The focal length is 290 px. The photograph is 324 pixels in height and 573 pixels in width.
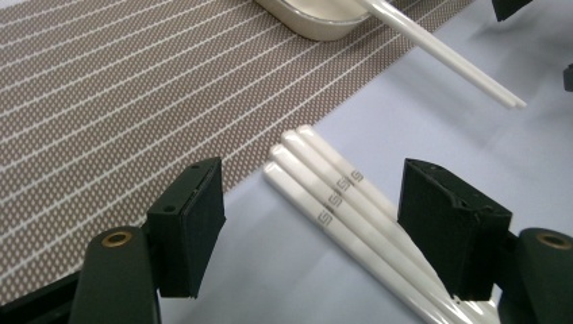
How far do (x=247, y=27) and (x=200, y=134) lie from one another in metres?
0.076

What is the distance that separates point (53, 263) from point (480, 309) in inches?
6.27

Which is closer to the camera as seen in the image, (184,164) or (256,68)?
(184,164)

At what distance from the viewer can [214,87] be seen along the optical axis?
147 mm

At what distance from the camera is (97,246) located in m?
0.060

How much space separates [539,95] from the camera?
18.6 centimetres

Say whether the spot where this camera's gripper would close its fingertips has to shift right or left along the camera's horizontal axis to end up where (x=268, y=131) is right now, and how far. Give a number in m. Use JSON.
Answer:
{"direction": "left", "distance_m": 0.018}

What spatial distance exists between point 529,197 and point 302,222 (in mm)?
120

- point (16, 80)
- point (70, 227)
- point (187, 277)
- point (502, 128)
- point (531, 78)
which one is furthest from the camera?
point (531, 78)

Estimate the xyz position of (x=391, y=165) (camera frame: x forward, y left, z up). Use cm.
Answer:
(14.3, -5.1, -0.2)

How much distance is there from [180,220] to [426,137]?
0.135 meters

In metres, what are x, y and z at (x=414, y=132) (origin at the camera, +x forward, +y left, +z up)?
(0.155, -0.067, 0.015)

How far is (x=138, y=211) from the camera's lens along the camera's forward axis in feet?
0.377

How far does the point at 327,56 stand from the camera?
0.170 meters

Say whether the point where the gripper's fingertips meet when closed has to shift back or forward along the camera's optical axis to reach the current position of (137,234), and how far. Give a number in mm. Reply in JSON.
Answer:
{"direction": "back", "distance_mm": 50}

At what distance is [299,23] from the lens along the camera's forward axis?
163 mm

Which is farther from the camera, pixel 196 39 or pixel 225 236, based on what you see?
pixel 196 39

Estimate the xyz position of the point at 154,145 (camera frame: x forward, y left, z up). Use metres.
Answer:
(0.128, 0.058, 0.008)

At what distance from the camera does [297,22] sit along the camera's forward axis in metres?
0.163

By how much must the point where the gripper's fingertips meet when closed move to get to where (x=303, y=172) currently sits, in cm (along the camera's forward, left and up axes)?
(1.3, 0.2, 0.3)

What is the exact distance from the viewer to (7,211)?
0.108 meters

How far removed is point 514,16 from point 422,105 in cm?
13.6

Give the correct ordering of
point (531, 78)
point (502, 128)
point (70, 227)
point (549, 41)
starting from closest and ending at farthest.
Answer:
point (70, 227)
point (502, 128)
point (531, 78)
point (549, 41)

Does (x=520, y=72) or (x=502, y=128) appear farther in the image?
(x=520, y=72)

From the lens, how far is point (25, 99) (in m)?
0.129

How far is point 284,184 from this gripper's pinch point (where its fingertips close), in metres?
0.014

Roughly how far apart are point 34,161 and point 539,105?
270 mm
